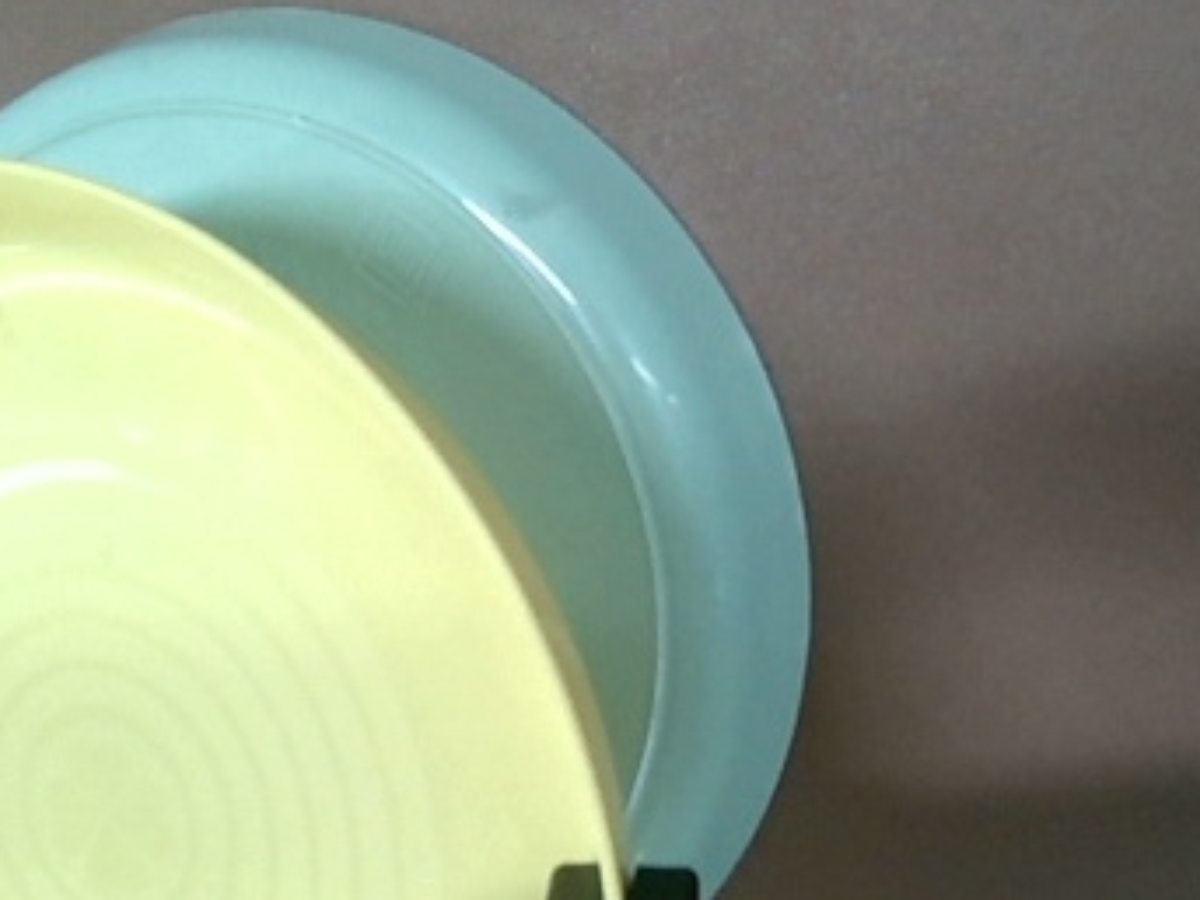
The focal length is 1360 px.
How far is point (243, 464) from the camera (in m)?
0.181
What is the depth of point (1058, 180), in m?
0.188
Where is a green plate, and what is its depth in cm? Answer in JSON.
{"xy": [613, 421], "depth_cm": 20.4}
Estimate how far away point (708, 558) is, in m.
0.206
